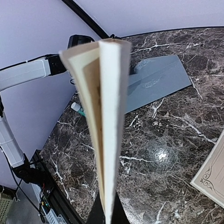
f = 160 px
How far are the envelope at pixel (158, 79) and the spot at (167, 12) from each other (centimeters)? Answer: 28.3 cm
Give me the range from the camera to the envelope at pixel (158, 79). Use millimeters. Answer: 459 mm
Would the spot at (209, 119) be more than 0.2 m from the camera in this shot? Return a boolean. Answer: true
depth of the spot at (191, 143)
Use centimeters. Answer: 30.9 cm
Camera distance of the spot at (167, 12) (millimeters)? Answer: 492 mm
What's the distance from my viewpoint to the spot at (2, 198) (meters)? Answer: 0.618 m
